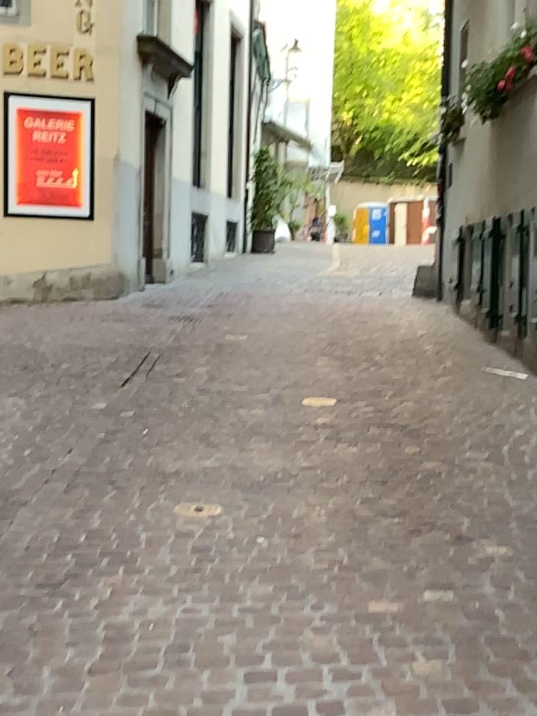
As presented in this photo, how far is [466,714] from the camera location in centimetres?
299

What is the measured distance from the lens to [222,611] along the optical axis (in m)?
3.82

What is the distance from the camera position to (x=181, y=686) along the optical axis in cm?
323

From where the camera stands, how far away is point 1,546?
4473 mm
